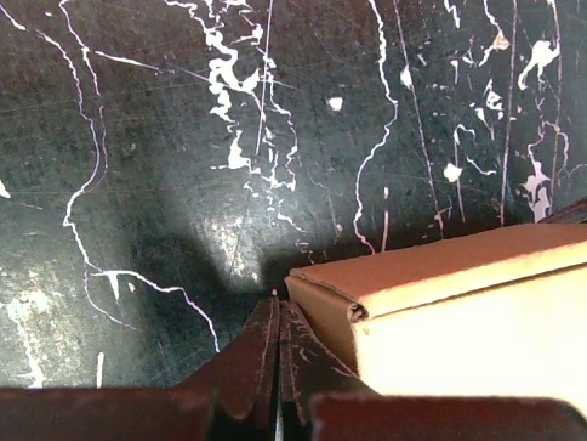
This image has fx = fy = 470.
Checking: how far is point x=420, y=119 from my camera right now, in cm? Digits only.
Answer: 16.3
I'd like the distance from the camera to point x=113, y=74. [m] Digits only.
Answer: 0.135
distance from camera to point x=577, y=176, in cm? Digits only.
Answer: 18.4
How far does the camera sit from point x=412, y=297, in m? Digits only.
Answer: 0.107
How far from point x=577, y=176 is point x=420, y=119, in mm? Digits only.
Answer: 71
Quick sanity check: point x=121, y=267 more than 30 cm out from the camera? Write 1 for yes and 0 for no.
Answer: 0
